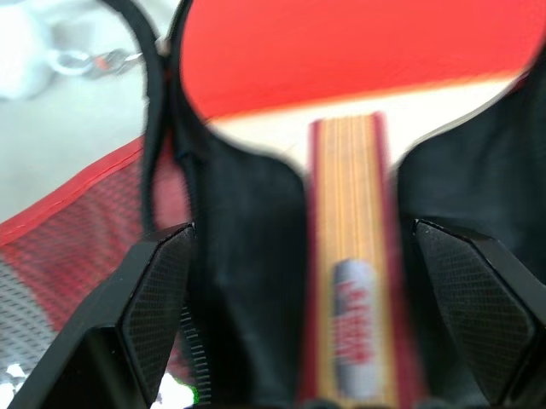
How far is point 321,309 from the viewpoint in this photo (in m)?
0.100

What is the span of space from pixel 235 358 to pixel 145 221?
0.217 feet

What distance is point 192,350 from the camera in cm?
11.7

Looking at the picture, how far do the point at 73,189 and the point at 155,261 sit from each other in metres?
0.098

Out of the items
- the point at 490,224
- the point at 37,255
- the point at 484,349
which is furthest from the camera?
the point at 37,255

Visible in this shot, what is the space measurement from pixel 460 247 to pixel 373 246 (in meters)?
0.028

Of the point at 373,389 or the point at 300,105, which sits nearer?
the point at 373,389

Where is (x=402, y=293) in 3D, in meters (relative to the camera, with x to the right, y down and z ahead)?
(0.039, 0.026, 0.099)

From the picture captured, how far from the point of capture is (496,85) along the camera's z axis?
0.120 metres

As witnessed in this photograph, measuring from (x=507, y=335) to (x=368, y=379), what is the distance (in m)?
0.038

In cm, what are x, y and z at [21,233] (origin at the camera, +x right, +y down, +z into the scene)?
(-11.3, 1.4, 15.2)

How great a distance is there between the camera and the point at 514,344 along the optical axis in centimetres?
6.2

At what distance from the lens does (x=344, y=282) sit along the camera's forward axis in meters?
0.099

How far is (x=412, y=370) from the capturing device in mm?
90

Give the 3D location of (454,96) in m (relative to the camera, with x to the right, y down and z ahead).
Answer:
(0.068, -0.040, 0.123)

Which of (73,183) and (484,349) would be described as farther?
(73,183)

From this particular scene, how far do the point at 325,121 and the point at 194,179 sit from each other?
0.059 metres

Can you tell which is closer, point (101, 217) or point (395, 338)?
point (395, 338)

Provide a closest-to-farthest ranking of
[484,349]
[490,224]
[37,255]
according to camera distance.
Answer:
[484,349], [490,224], [37,255]

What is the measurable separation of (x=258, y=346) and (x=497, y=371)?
0.065 metres

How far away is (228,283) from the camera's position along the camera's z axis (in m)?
0.122

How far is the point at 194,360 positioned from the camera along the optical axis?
0.116 meters

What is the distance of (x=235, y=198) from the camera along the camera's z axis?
135 millimetres
